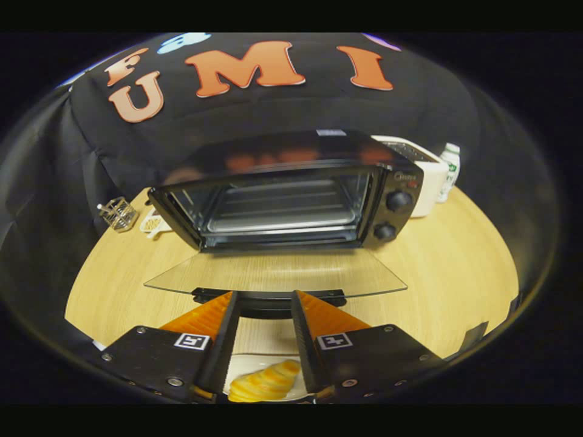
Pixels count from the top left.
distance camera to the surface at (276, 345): 233 mm
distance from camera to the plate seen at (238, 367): 198 mm
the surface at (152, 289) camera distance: 312 mm
